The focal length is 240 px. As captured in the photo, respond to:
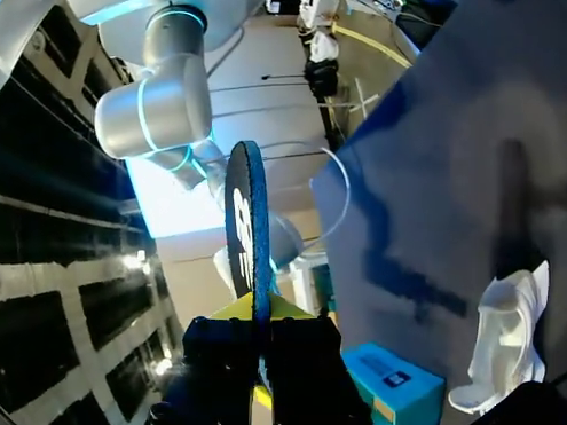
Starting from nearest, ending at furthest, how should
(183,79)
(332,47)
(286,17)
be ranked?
(183,79) < (332,47) < (286,17)

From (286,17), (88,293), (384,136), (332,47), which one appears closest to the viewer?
(384,136)

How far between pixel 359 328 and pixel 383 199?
497 mm

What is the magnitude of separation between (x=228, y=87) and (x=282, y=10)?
1.010m

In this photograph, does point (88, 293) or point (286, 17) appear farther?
point (88, 293)

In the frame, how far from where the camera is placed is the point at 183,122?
29.9cm

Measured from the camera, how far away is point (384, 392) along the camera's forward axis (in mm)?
390

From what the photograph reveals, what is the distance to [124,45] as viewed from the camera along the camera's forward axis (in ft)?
1.157

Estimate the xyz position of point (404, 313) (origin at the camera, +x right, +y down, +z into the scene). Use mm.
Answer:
(305, 252, 514)

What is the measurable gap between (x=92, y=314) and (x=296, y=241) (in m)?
5.628

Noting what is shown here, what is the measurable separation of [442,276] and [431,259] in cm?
4.5

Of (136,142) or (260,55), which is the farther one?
(260,55)

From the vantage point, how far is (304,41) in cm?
225.3

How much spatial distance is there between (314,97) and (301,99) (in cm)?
14.0

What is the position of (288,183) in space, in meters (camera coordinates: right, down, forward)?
(0.043, -0.264, 2.233)

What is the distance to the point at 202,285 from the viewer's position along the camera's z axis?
2.101 metres

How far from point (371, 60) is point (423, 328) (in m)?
1.738

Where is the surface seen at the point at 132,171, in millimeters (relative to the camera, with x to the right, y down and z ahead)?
(-1026, -274, 1404)

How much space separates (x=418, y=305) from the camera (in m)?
0.462

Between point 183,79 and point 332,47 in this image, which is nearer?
point 183,79

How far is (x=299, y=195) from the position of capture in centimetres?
216.3

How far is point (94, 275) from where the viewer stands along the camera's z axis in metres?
4.035

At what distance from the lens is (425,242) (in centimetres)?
43.2
